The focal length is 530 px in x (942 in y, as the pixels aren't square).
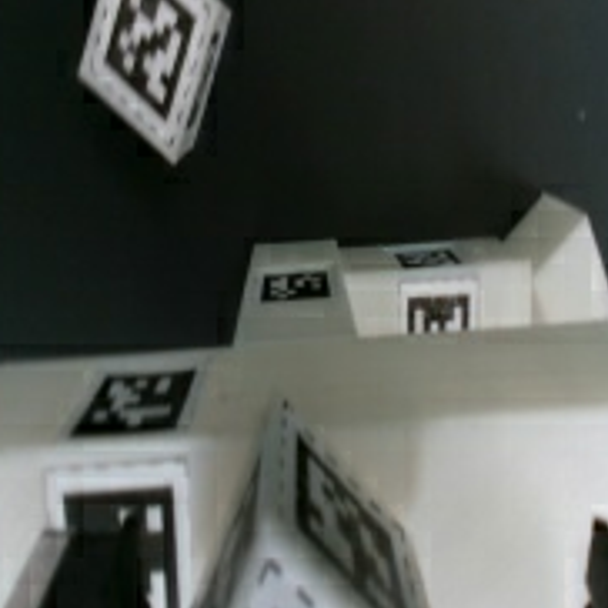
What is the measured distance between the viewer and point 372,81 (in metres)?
0.186

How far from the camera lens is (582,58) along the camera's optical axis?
0.186 m

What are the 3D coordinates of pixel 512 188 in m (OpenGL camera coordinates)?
(0.077, 0.024, -0.192)

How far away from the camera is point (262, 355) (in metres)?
0.121

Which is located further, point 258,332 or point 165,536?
point 258,332

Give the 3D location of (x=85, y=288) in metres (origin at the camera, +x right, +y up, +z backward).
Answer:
(-0.079, 0.003, -0.196)

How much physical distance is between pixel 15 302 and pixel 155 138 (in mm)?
75

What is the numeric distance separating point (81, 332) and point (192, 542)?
117 mm

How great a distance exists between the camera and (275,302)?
15.1 centimetres

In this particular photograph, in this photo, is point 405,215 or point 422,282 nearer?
point 422,282

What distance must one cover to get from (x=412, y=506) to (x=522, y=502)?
2.1cm

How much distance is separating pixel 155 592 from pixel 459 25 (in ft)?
0.477

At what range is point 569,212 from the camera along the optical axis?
0.172 meters

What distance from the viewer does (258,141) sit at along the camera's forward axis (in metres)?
0.189

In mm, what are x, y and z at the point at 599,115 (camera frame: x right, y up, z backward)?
(108, 39, -189)

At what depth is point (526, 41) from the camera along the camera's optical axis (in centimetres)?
18.5

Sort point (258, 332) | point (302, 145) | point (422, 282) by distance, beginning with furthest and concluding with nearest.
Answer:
point (302, 145) → point (422, 282) → point (258, 332)

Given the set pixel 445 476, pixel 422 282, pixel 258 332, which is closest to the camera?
pixel 445 476

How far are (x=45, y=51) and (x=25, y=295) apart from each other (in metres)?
0.050

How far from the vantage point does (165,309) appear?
0.197m

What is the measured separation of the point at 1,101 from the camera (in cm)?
18.6

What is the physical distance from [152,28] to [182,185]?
42 mm
